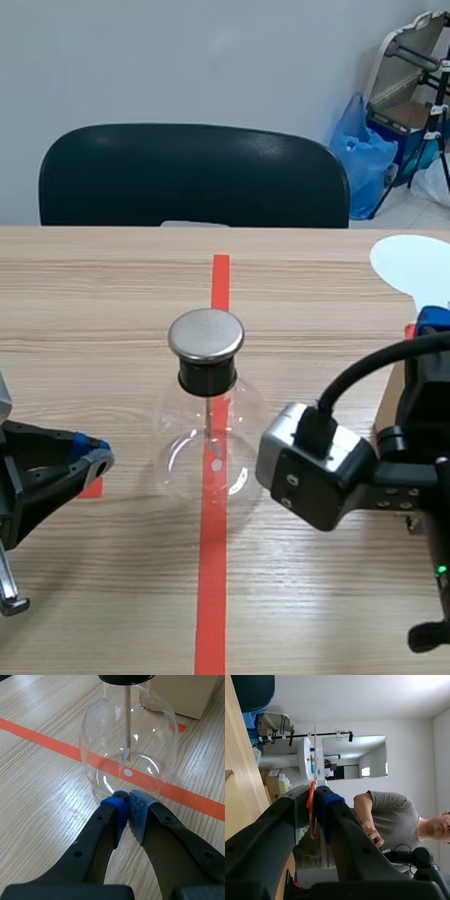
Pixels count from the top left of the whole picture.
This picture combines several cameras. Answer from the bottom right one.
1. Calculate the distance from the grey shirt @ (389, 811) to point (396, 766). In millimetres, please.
1527 millimetres
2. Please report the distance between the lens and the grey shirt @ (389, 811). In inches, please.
41.1 inches
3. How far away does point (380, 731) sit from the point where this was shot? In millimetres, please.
2399 millimetres
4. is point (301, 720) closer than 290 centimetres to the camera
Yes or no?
yes
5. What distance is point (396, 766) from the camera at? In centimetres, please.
243.3 centimetres
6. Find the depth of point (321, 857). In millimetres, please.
1088 millimetres
